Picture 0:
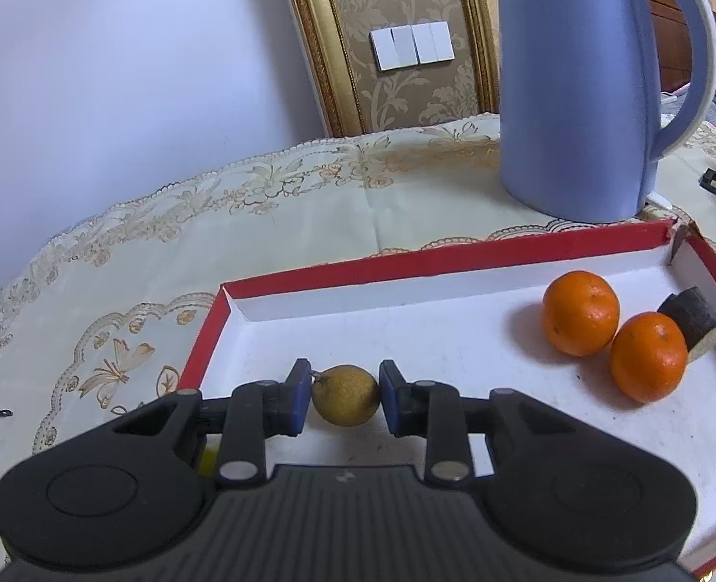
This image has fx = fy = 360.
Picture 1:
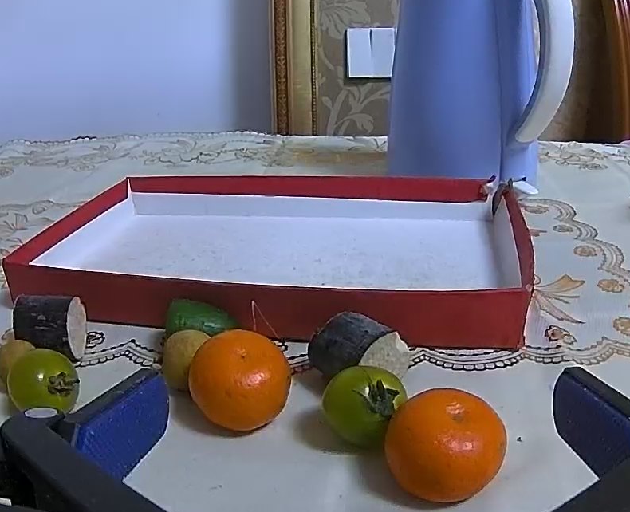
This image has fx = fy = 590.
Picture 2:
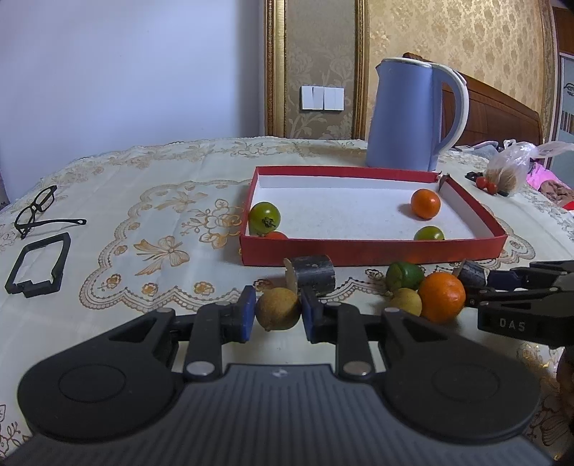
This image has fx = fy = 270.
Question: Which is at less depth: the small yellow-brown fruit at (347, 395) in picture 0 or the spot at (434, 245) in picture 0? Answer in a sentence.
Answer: In the comparison between the small yellow-brown fruit at (347, 395) in picture 0 and the spot at (434, 245) in picture 0, the closer to the camera is the small yellow-brown fruit at (347, 395) in picture 0.

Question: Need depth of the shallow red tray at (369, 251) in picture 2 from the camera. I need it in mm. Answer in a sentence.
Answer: The scene depth at the shallow red tray at (369, 251) in picture 2 is 238 mm.

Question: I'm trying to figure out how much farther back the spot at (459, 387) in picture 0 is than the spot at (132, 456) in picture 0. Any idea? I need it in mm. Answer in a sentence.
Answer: The spot at (459, 387) in picture 0 is farther from the camera than the spot at (132, 456) in picture 0 by 112 mm.

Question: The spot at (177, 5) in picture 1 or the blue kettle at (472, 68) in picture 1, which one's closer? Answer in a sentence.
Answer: Out of the blue kettle at (472, 68) in picture 1 and the spot at (177, 5) in picture 1, closest to the camera is the blue kettle at (472, 68) in picture 1.

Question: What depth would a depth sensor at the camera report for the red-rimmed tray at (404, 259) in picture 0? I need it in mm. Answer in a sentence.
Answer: From where the picture was taken, the red-rimmed tray at (404, 259) in picture 0 is about 203 mm away.

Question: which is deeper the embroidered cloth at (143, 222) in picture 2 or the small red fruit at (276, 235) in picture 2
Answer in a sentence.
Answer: Between the embroidered cloth at (143, 222) in picture 2 and the small red fruit at (276, 235) in picture 2, the object deeper in the scene is the embroidered cloth.

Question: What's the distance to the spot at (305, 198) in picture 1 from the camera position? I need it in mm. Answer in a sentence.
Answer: The camera is separated from the spot at (305, 198) in picture 1 by 479 mm.

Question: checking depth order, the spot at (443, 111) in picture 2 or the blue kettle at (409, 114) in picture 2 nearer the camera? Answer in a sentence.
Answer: Of the blue kettle at (409, 114) in picture 2 and the spot at (443, 111) in picture 2, the one nearer the lens is the blue kettle at (409, 114) in picture 2.

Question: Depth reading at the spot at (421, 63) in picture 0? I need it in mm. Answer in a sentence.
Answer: The z-distance from the camera to the spot at (421, 63) in picture 0 is 638 mm.

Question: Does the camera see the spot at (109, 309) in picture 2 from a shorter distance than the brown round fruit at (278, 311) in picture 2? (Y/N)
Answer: N

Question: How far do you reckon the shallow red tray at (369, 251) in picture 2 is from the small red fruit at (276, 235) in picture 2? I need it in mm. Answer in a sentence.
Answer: The straight-line distance between the shallow red tray at (369, 251) in picture 2 and the small red fruit at (276, 235) in picture 2 is 89 mm.

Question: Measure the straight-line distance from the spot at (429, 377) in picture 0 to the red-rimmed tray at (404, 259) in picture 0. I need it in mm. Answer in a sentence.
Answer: The Euclidean distance from the spot at (429, 377) in picture 0 to the red-rimmed tray at (404, 259) in picture 0 measures 68 mm.

